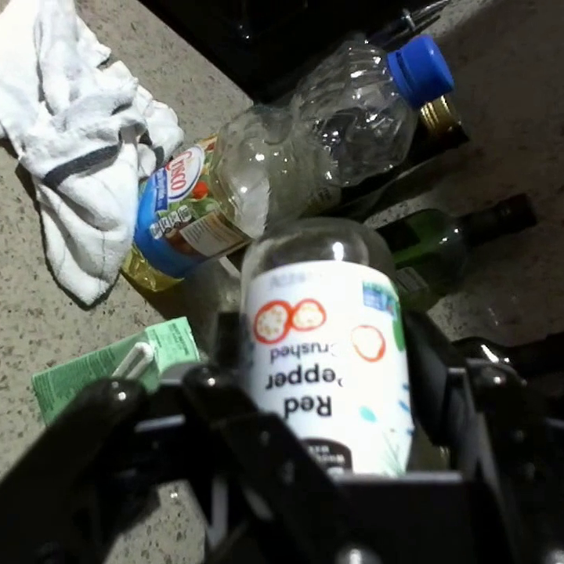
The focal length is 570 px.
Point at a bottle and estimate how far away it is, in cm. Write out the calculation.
Position in the image: (240, 185)
Endpoints: (247, 111), (312, 207)
Apparent size = √((312 − 247)² + (207 − 111)²) = 116 px
Physical size ≈ 9.0 cm
Depth = focal length × physical size / apparent size = 570 × 9.0 / 116 = 44.2 cm
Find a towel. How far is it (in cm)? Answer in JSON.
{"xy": [63, 103], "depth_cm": 45.2}
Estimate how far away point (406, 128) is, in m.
0.385
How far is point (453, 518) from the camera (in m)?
0.087
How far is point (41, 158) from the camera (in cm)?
42.1
